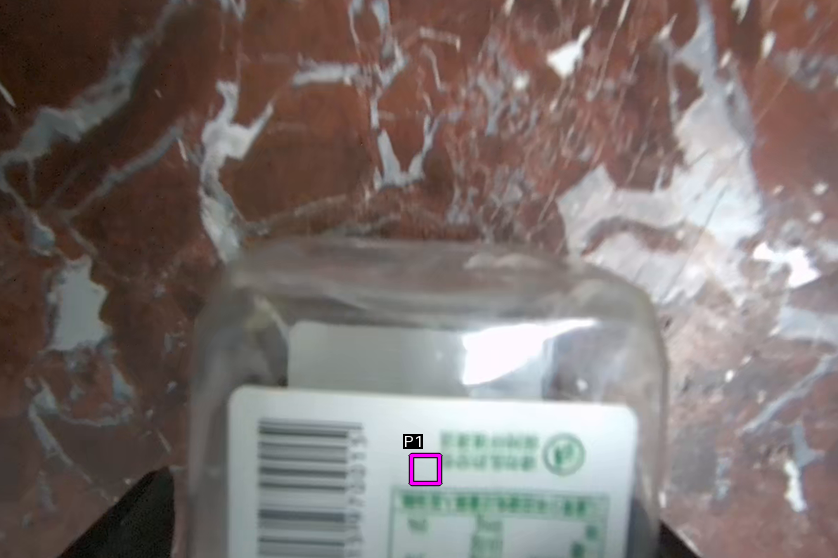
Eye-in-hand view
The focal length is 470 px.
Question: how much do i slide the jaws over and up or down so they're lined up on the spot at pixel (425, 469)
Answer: Go 7 millimetres to the right and 35 millimetres up.

